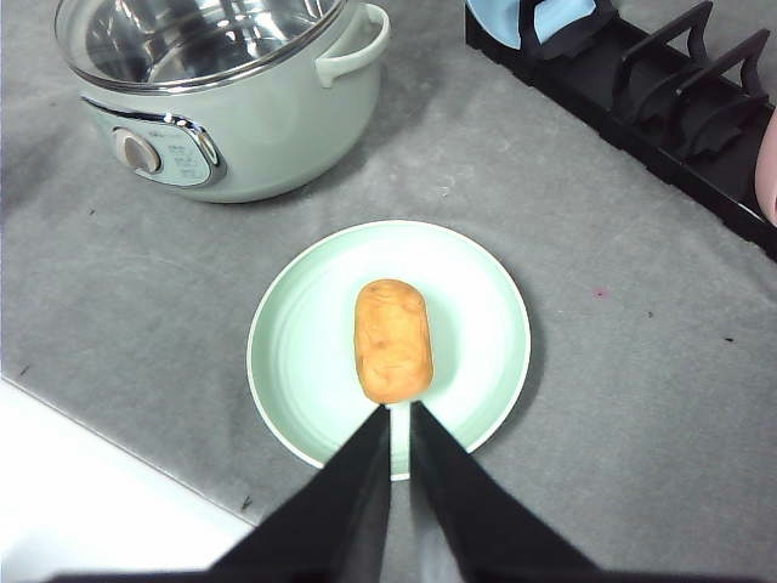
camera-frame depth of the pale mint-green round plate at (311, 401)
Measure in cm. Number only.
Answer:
38.7
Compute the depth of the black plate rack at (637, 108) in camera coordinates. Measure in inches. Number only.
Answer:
18.4
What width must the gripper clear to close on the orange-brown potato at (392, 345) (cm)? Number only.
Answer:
4.8
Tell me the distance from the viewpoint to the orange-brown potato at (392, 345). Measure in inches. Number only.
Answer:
13.7
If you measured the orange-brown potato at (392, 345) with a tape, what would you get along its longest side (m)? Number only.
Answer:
0.084
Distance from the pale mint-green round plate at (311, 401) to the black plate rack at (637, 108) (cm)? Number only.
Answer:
36.1
